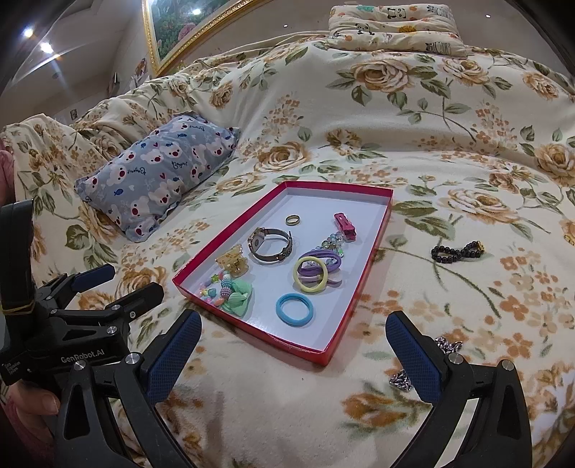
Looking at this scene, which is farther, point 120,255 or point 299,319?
point 120,255

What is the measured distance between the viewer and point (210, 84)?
73.8 cm

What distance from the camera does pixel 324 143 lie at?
22.99 inches

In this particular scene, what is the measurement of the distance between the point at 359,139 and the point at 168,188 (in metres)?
0.572

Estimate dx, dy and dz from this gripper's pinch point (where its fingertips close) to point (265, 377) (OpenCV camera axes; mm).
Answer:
(-23, 69, 26)

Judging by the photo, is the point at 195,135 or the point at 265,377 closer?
the point at 265,377

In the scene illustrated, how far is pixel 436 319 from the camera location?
0.162 metres

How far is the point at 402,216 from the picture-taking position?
31.7 cm

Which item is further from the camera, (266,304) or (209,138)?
(209,138)

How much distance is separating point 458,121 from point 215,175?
2.560 ft

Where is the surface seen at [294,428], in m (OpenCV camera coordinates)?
(0.002, 0.124, 0.113)

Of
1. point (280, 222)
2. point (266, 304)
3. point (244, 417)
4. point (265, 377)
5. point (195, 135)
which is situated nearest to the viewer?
point (244, 417)

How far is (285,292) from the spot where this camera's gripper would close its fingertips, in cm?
11.2

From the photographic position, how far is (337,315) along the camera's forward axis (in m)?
0.202

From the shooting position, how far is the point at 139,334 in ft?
0.779

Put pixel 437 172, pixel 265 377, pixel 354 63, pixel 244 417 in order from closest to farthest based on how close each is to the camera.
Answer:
pixel 244 417 → pixel 265 377 → pixel 437 172 → pixel 354 63

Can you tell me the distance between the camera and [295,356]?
171 mm

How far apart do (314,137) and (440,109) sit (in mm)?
379

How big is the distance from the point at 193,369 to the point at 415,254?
274 mm

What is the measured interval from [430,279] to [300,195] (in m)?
0.290

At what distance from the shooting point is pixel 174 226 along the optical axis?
510 millimetres

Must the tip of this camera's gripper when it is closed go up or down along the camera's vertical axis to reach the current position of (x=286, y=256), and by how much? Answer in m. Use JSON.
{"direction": "up", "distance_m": 0.023}

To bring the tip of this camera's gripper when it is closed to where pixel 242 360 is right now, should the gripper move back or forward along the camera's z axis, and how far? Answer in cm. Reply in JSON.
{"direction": "forward", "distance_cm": 4.3}

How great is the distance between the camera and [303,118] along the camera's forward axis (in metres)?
0.582

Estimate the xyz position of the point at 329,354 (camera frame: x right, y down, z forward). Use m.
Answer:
(0.029, 0.084, 0.158)

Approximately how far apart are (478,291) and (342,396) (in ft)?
0.578

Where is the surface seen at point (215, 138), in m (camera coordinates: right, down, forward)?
(-0.277, -0.396, 0.704)
